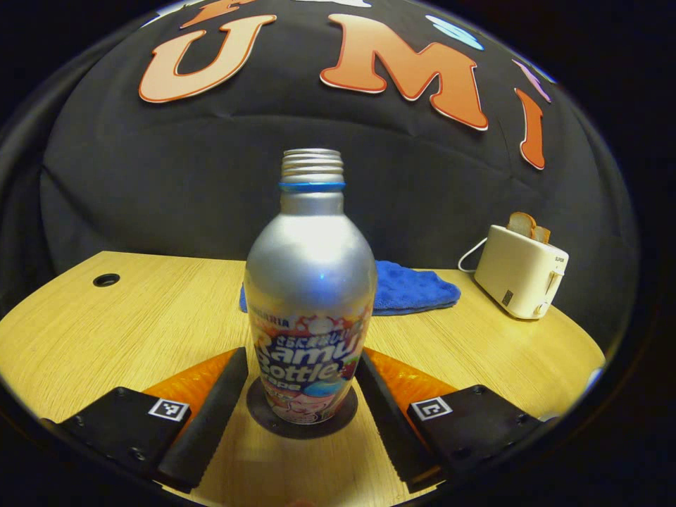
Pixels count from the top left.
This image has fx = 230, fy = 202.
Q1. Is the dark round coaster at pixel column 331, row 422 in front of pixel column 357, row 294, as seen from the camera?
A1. nope

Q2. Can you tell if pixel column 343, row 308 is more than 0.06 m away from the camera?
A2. yep

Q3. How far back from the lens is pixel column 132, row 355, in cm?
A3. I'd say 12.5 cm.

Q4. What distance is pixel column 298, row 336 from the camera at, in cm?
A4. Roughly 8.2 cm.

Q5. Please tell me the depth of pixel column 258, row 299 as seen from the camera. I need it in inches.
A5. Somewhere near 3.2 in.

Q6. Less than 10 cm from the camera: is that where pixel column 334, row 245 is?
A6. yep

